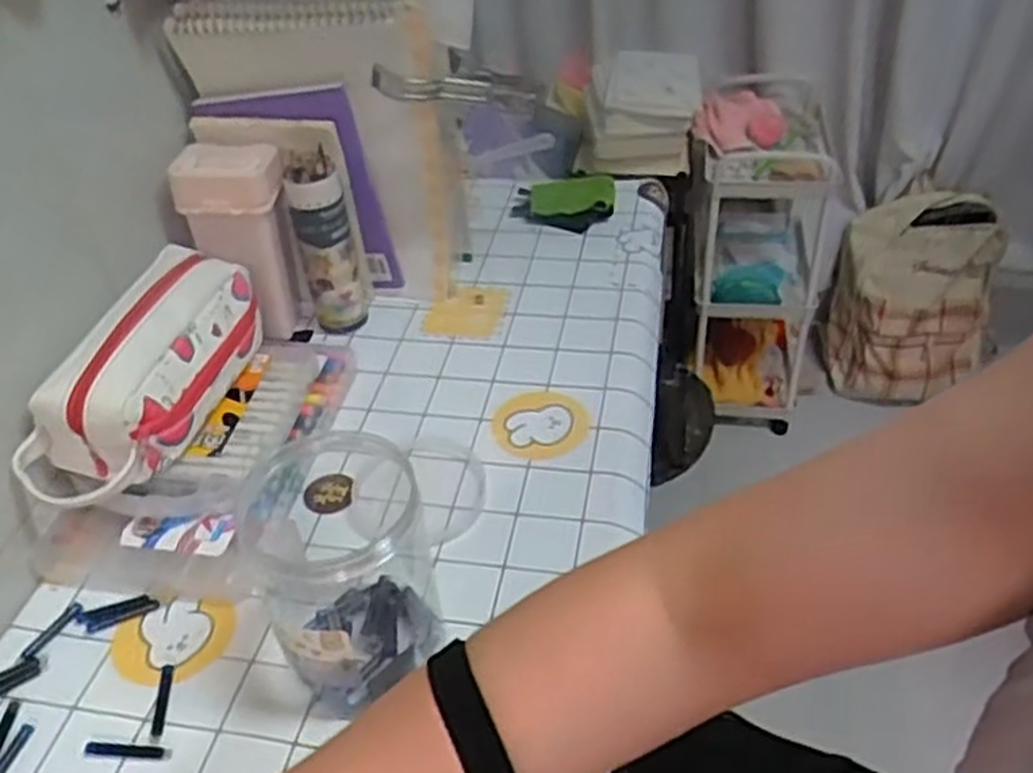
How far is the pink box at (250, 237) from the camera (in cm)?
78.3
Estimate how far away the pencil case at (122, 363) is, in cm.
63.2
